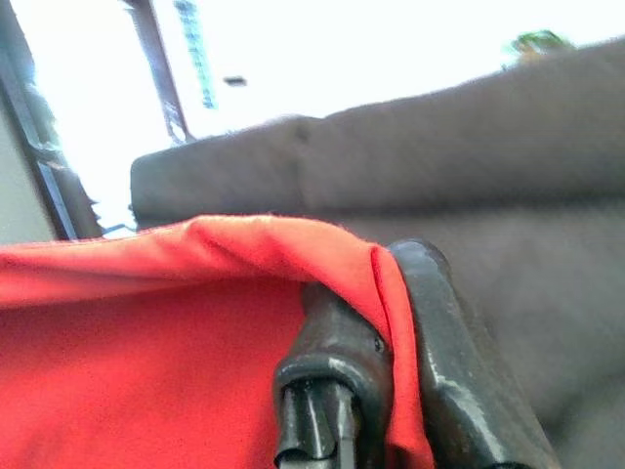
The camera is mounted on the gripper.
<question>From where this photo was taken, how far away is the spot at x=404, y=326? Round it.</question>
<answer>6 cm</answer>
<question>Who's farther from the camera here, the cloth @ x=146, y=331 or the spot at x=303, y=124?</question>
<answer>the spot at x=303, y=124</answer>
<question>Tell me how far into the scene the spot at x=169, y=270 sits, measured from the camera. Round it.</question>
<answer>8 cm</answer>
